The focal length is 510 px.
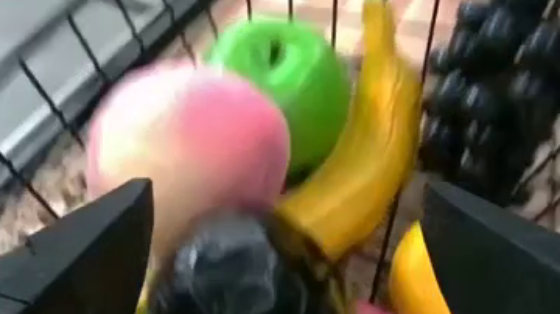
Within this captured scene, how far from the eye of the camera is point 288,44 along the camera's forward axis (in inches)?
9.59

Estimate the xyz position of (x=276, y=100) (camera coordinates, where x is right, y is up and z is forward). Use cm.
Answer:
(-0.2, 2.6, 23.0)

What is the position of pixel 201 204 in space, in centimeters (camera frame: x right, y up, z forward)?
(-2.6, -1.5, 16.7)

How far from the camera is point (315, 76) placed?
0.780 feet

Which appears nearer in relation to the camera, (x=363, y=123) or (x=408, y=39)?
(x=363, y=123)

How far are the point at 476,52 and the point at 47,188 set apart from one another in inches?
9.62

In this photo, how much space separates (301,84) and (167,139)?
8.7 cm

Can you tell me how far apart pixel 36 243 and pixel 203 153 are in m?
0.096

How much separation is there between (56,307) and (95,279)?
0.46 inches

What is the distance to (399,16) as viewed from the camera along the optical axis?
0.368 m

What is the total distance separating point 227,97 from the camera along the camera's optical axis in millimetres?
178

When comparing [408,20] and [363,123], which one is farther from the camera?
[408,20]

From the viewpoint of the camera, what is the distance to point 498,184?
230 mm

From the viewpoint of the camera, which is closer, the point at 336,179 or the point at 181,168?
the point at 181,168

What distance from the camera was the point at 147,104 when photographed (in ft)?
0.570

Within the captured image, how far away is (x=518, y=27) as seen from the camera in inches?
7.56

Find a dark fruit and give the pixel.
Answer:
(235, 291)

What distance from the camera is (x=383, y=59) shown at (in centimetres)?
24.8
